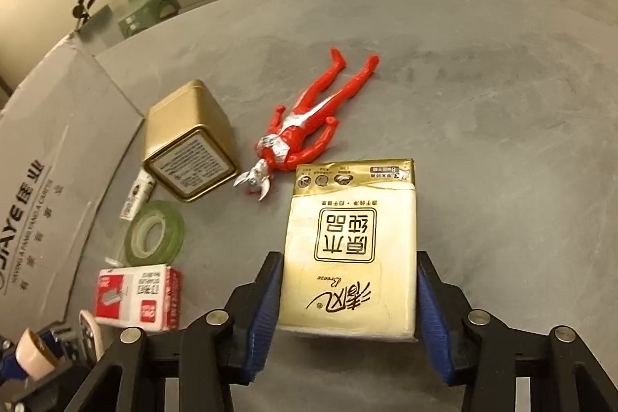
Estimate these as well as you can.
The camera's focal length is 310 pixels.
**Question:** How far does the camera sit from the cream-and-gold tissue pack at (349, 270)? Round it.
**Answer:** roughly 4 in

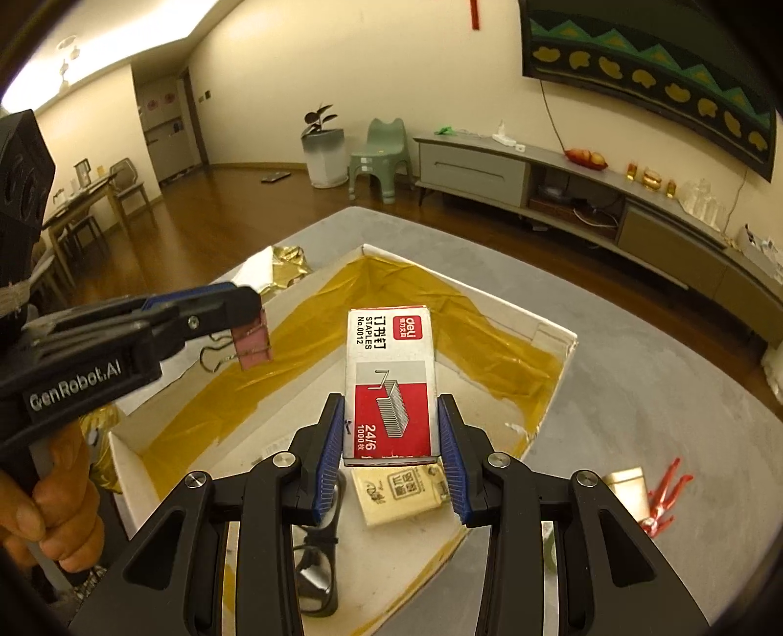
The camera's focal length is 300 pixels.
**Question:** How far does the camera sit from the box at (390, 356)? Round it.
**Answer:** roughly 5 in

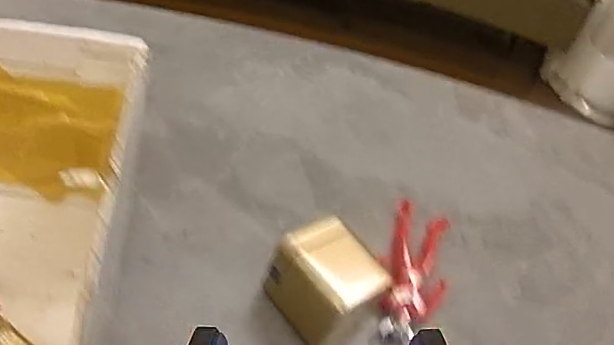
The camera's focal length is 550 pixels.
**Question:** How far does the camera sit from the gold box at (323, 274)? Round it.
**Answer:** roughly 11 in

